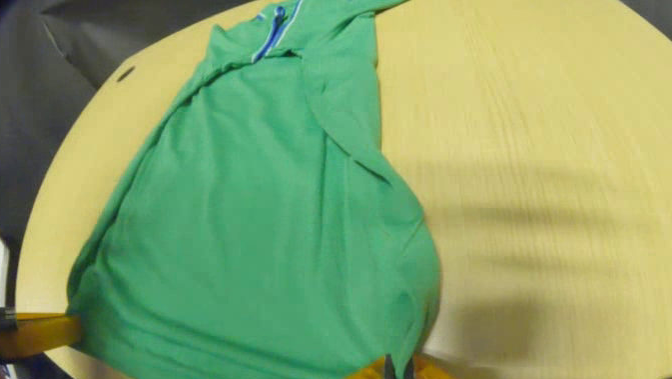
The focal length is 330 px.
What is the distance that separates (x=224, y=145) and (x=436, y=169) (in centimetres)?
17.5

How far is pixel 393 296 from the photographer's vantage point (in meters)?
0.154

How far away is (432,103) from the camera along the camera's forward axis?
0.228 meters

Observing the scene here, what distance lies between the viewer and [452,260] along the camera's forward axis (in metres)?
0.160

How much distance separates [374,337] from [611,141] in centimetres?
22.0

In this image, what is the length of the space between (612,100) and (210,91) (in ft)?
1.291

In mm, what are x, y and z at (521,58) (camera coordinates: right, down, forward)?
(159, -143, 234)

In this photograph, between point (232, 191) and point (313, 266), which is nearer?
point (313, 266)

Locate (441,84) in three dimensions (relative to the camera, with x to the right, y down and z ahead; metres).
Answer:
(0.081, -0.099, 0.238)

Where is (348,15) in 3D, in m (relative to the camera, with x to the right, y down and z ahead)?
(0.003, -0.240, 0.337)

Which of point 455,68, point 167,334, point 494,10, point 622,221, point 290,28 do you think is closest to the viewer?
point 622,221

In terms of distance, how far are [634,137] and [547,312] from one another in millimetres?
170

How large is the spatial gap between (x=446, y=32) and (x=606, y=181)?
23.2cm

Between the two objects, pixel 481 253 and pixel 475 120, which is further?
pixel 475 120

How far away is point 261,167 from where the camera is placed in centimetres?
23.3

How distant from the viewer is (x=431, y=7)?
0.327 metres

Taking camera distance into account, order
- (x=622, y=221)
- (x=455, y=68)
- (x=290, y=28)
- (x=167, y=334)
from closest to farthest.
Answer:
(x=622, y=221)
(x=167, y=334)
(x=455, y=68)
(x=290, y=28)

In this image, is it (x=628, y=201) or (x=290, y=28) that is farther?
(x=290, y=28)

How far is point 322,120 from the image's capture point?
239 mm

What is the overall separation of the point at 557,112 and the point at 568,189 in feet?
0.256

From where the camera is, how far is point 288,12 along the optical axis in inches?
15.89

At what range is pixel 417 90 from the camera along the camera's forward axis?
24.1 centimetres

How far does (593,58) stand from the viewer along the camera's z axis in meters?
0.214
